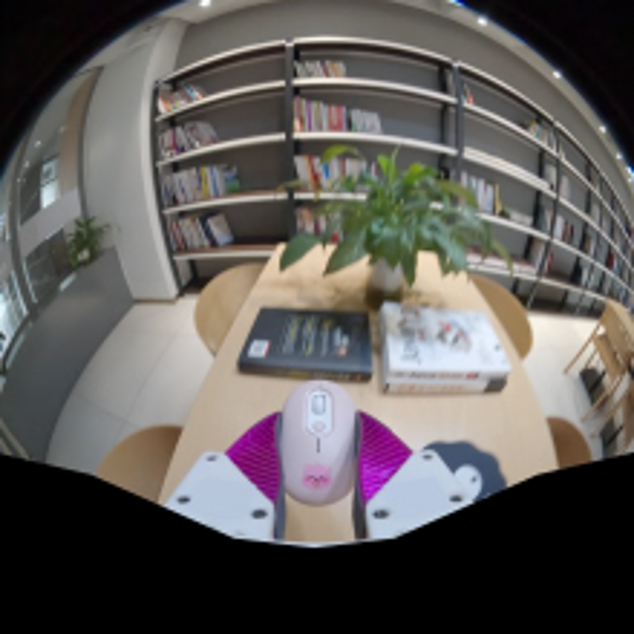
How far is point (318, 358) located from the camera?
449 mm

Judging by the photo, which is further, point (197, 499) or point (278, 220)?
point (278, 220)

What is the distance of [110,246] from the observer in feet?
5.659

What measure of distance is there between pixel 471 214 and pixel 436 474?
0.487 metres

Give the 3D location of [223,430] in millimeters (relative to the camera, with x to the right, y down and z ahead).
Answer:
(-152, 185, 360)

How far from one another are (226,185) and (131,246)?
1038 millimetres

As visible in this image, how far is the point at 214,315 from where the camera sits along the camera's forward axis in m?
0.745

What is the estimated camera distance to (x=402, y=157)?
152.2 centimetres

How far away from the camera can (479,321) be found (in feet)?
1.634

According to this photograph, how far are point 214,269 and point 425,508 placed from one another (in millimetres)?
2561

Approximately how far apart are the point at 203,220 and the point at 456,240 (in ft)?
6.428

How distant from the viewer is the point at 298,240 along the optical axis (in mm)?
526

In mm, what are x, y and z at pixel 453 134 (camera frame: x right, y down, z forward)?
(1032, -1377, 1277)

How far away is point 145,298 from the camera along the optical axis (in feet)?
6.847

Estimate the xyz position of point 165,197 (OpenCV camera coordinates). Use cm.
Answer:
(-126.7, -100.9, 165.6)

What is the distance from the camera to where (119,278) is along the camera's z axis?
185.1 cm

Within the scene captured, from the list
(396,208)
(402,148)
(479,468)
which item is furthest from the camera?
(402,148)

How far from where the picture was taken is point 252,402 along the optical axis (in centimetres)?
40.9

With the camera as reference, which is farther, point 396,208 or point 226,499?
point 396,208

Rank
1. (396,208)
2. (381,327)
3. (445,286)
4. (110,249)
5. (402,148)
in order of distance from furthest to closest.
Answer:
(110,249) → (402,148) → (445,286) → (381,327) → (396,208)

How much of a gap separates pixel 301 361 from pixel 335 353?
66 mm

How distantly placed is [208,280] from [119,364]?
4.067 ft

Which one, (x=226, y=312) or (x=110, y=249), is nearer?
(x=226, y=312)
